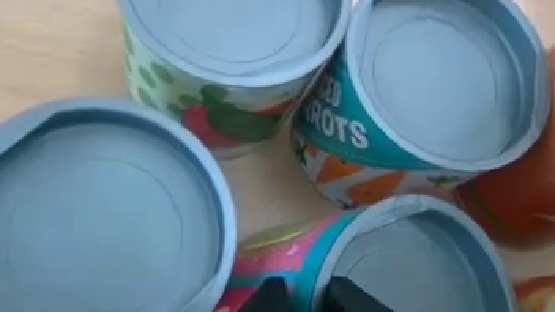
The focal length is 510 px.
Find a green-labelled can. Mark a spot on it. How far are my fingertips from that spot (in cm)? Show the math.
Where the fingertips would meet: pixel (314, 298), depth ≈ 10.9 cm
Green-labelled can: pixel (227, 3), depth ≈ 13.7 cm
Forward = object depth - fingertip depth = 13.7 - 10.9 = 2.8 cm
Right of the fingertips ≈ -2.1 cm
Down from the fingertips ≈ -7.5 cm
Straight-line distance = sqrt(forward^2 + right^2 + down^2) = sqrt(2.8^2 + (-2.1)^2 + (-7.5)^2) = 8.3 cm
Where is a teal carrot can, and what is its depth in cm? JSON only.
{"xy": [443, 73], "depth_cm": 14.7}
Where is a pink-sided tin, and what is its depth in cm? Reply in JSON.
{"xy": [417, 298], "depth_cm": 12.3}
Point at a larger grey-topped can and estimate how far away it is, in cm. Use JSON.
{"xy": [84, 248], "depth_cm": 11.6}
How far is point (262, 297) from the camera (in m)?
0.092
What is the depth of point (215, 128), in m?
0.157
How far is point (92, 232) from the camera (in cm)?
11.8
